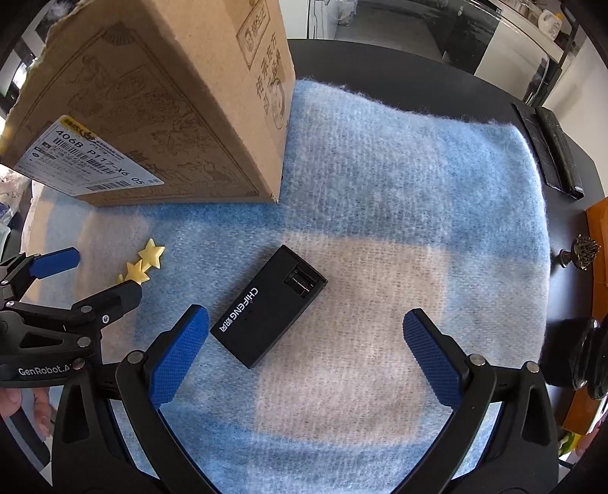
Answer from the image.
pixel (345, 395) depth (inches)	4.4
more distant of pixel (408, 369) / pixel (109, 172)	pixel (408, 369)
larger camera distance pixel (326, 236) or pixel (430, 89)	pixel (430, 89)
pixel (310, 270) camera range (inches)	4.9
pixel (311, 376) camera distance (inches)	4.5
